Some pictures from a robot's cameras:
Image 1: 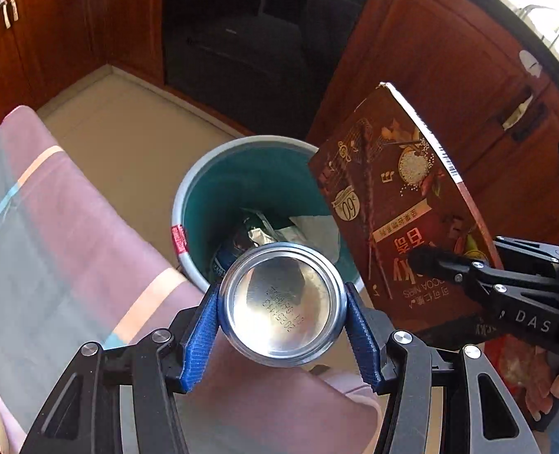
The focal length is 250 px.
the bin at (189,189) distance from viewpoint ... 10.5 inches
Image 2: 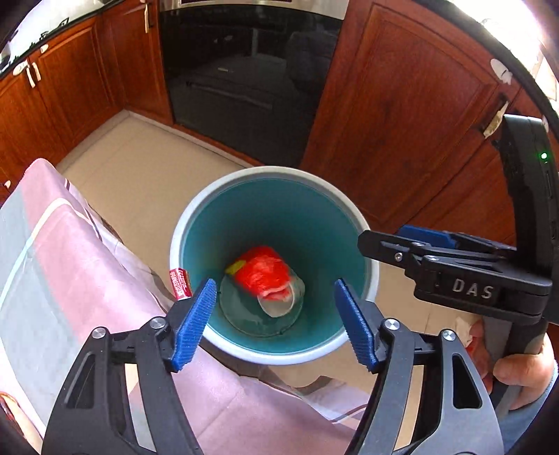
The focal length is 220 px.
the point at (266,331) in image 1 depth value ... 3.8 inches
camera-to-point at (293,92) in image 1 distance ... 22.3 inches
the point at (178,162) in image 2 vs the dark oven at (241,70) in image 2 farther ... the point at (178,162) in image 2
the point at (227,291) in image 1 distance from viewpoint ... 4.0 inches
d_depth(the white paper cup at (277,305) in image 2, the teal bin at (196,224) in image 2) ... 3.2 inches
